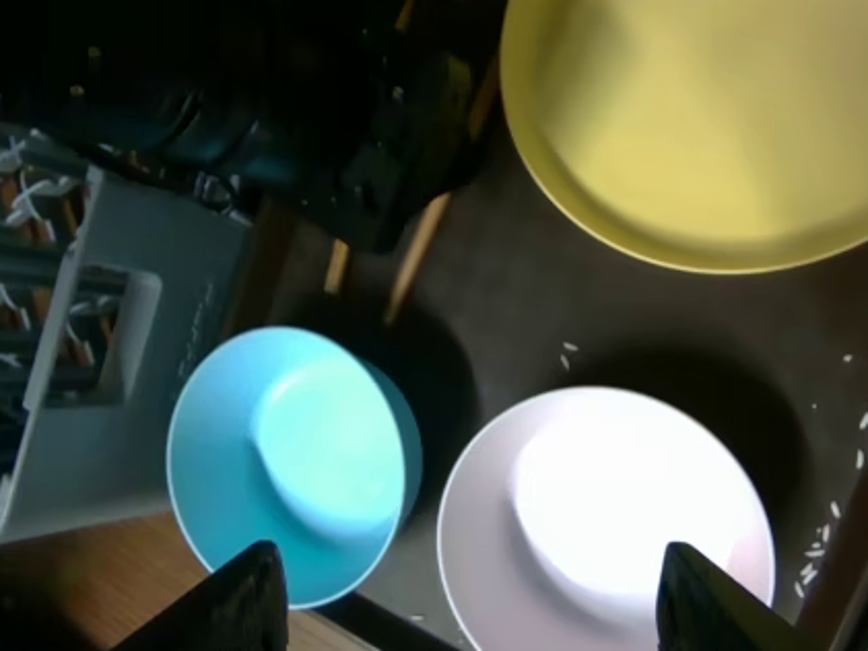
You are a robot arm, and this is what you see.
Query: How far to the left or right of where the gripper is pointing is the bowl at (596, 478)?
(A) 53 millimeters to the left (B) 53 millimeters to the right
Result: B
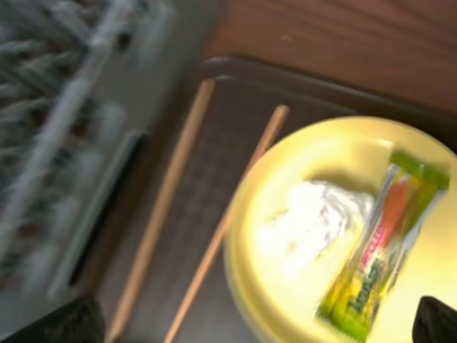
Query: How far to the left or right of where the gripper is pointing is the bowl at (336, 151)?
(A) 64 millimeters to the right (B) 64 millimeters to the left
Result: A
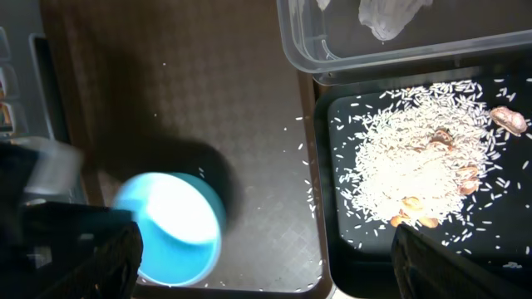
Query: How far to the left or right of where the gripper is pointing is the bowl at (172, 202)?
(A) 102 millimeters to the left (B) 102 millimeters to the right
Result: A
